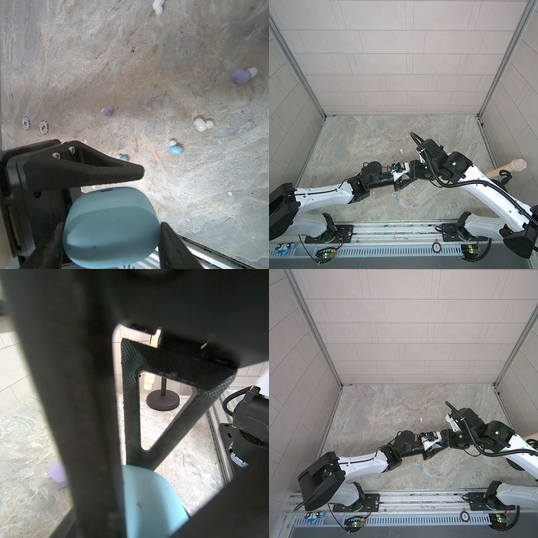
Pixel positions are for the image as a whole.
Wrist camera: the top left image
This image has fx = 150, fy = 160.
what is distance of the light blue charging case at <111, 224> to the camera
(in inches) 3.2
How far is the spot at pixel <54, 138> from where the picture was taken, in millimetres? 412
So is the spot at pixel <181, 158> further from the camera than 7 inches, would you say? yes
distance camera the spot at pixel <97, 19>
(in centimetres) 34.5
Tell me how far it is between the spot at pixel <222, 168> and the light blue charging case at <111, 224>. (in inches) 9.8
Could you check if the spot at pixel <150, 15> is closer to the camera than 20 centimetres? no
